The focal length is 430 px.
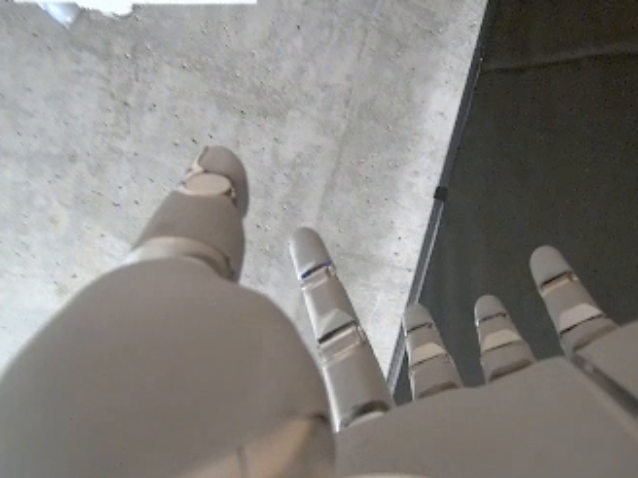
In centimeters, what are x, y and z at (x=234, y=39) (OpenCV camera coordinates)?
(-13.1, -29.5, 76.8)

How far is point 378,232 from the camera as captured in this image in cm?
91.9

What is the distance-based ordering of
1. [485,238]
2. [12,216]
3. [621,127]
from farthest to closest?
1. [12,216]
2. [485,238]
3. [621,127]

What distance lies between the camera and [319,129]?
2.739 ft

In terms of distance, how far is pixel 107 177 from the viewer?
0.78 m

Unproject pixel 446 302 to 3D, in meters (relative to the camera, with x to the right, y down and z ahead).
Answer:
(0.232, 0.105, 0.751)

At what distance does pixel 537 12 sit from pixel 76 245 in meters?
0.82

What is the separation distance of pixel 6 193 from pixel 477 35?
2.686 ft

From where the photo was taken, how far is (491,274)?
0.64 metres

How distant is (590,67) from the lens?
1.746ft

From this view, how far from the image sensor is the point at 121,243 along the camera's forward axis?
2.659ft

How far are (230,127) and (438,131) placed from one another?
0.41 metres

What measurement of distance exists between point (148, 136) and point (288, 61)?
0.26 m

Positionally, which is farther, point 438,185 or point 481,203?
point 438,185

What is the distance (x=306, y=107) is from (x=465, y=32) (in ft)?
1.12

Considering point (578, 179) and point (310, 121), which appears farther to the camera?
point (310, 121)

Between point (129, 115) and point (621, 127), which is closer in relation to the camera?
point (621, 127)

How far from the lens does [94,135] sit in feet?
2.49

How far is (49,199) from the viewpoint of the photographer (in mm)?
767

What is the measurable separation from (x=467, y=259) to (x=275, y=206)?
0.37 meters

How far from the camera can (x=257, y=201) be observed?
845 millimetres

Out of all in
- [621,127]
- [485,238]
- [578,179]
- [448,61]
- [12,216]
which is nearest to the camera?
[621,127]

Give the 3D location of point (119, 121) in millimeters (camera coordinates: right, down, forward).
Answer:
(-309, -167, 760)
